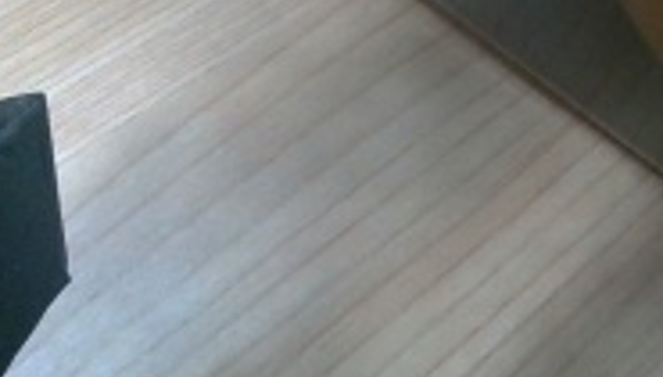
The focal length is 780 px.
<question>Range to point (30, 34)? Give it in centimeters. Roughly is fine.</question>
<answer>16 cm</answer>
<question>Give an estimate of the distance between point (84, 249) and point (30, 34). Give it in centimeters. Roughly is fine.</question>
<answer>5 cm</answer>
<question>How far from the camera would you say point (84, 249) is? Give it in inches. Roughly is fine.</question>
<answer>6 in</answer>
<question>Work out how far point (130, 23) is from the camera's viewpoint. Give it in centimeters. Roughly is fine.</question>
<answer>16 cm</answer>
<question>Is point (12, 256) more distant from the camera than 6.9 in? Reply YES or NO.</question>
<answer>NO</answer>
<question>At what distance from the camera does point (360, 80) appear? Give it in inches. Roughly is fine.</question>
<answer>6 in</answer>
